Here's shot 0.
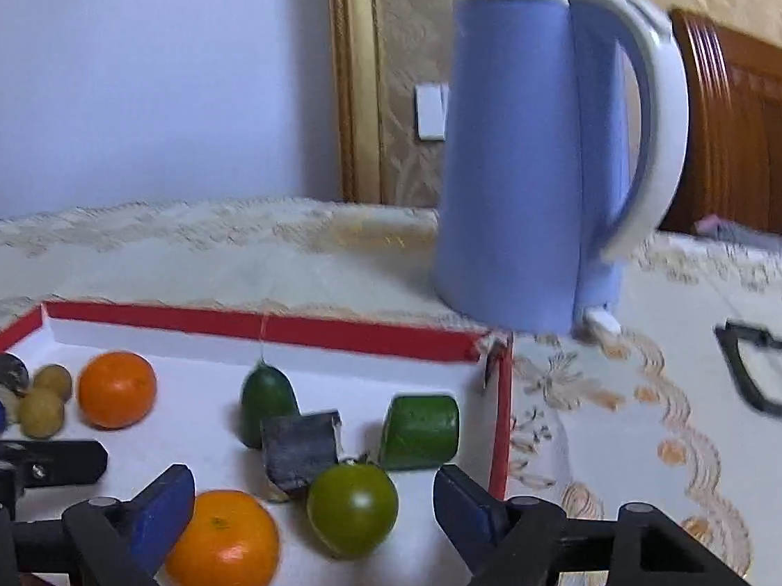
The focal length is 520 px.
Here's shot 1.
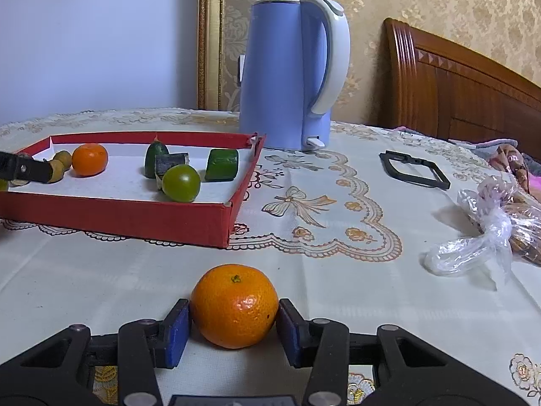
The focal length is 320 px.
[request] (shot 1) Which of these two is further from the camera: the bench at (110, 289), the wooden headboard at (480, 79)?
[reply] the wooden headboard
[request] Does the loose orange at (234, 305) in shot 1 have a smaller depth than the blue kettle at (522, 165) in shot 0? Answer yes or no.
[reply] yes
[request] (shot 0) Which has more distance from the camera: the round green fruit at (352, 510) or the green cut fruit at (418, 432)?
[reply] the green cut fruit
